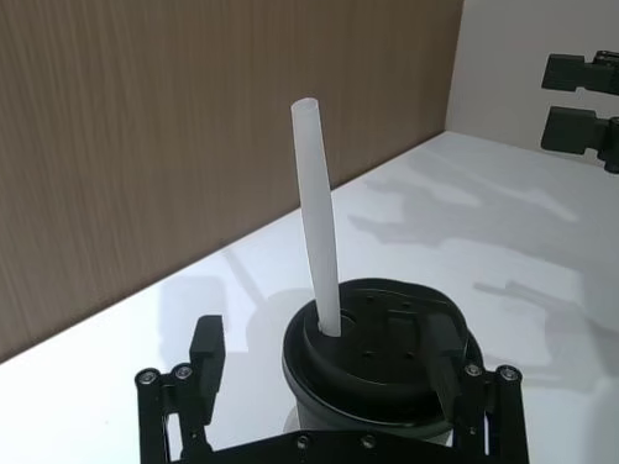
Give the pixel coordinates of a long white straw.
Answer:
(318, 228)

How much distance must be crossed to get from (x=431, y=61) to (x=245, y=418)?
574 millimetres

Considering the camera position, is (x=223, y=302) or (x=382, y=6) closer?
(x=223, y=302)

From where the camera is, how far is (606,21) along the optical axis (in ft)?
2.024

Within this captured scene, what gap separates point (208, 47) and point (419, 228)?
0.284m

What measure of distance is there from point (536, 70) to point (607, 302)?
1.338 feet

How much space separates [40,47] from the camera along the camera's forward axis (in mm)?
286

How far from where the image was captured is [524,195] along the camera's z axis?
0.609 meters

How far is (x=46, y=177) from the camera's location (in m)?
0.318

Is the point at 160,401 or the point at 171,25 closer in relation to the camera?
the point at 160,401

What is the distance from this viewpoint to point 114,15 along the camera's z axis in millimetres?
314

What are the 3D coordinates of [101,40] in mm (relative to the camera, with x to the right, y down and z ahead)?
(-135, -124, 314)

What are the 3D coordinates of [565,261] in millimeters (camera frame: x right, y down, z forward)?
(251, 29, 476)

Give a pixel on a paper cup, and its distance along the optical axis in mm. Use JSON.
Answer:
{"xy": [379, 358], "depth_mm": 200}

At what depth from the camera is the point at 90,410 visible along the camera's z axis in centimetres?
31.1

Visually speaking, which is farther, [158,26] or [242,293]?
[242,293]

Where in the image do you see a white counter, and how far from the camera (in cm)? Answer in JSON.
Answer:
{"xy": [555, 290], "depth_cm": 43.3}

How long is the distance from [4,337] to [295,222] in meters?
0.291

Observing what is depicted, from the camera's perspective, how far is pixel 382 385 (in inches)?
7.38

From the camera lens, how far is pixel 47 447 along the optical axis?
287 mm
